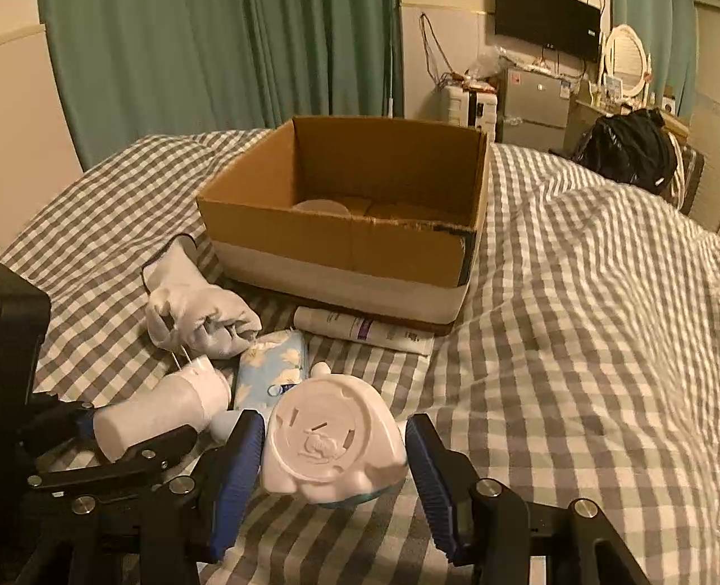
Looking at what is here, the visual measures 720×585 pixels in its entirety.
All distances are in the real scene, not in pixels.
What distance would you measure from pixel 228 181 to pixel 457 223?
0.791 feet

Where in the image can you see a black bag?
[623,147]

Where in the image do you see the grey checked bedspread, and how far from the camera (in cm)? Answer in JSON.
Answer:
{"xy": [589, 318], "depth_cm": 19.6}

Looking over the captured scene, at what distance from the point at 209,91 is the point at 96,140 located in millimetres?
786

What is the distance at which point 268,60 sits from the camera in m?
1.77

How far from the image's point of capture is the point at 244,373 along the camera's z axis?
234 mm

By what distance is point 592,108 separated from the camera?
145.3cm

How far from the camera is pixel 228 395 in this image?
0.721 ft

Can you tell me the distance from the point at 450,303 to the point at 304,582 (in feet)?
0.65

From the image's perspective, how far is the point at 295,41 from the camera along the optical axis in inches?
68.42

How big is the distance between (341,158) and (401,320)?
215 millimetres

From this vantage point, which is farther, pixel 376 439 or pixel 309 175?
pixel 309 175

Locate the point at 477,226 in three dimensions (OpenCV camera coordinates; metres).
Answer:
(0.072, -0.041, 0.203)

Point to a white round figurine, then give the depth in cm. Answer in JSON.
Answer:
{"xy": [331, 442], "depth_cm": 10.1}

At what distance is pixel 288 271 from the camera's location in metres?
0.27

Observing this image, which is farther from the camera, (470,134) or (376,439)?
(470,134)

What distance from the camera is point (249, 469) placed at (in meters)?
0.09

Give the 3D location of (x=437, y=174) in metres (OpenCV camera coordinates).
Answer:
(0.085, -0.130, 0.359)

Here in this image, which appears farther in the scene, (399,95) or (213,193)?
(399,95)

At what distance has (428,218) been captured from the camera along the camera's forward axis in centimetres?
37.8
